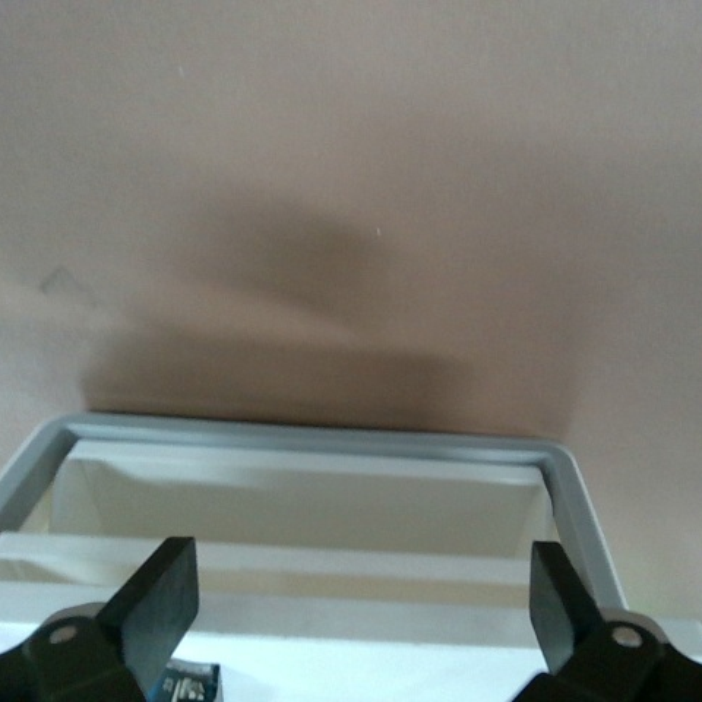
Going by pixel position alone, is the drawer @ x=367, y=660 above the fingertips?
no
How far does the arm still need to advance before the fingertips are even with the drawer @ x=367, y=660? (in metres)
0.018 m
